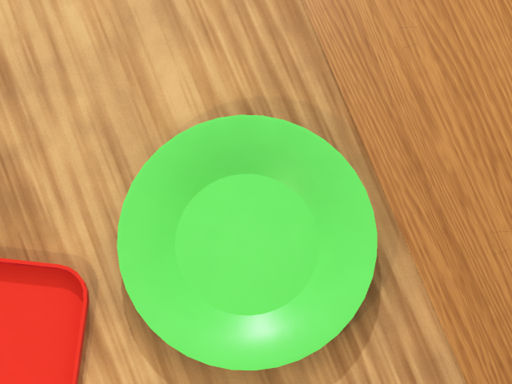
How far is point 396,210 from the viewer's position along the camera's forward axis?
5.733 ft

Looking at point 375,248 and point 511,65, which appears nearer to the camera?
point 375,248

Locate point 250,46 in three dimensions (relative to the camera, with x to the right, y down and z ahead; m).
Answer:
(-0.004, -0.097, 0.849)

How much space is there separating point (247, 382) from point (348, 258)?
10.0 centimetres

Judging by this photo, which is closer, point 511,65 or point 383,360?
point 383,360

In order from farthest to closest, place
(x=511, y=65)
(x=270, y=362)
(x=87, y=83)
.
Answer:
(x=511, y=65) → (x=87, y=83) → (x=270, y=362)

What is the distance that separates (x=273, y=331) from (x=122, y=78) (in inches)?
7.66

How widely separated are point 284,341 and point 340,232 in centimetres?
7.8

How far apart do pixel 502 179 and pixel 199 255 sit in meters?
1.02

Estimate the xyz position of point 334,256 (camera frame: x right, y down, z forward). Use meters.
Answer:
(0.049, 0.041, 0.809)

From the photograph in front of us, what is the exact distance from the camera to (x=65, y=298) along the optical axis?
0.81m

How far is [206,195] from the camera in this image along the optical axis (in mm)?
821

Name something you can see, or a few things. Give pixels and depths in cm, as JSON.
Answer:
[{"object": "plate", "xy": [247, 242], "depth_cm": 81.5}]

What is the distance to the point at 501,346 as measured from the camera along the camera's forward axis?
170.7 cm

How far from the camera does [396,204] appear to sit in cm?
174.9

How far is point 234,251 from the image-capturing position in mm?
813

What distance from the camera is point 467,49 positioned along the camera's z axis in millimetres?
1801

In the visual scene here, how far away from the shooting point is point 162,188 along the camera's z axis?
2.669 feet
